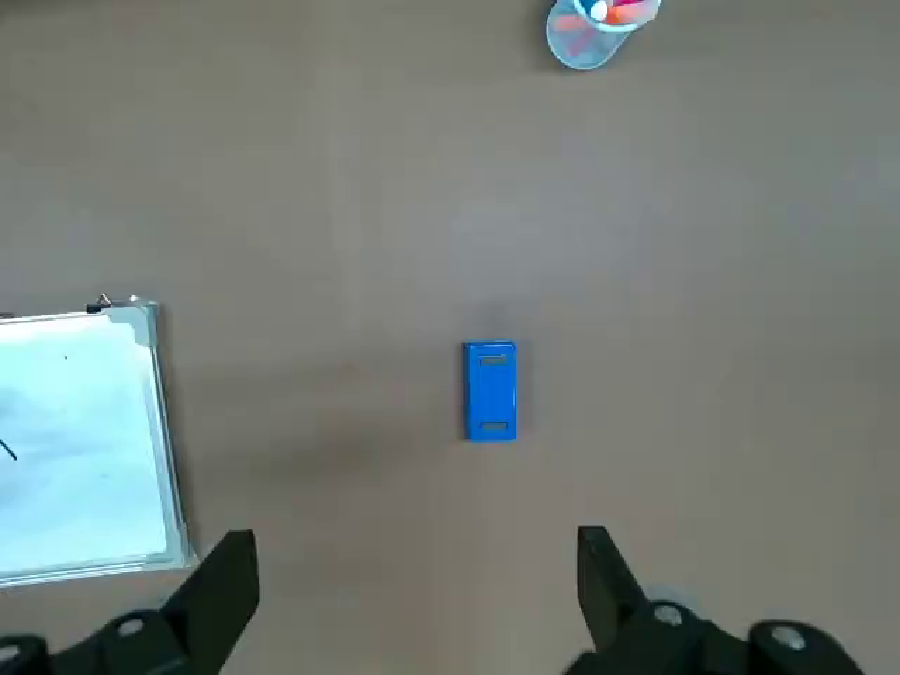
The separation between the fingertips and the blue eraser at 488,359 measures 43 centimeters.
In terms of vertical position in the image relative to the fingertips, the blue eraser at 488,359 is further up.
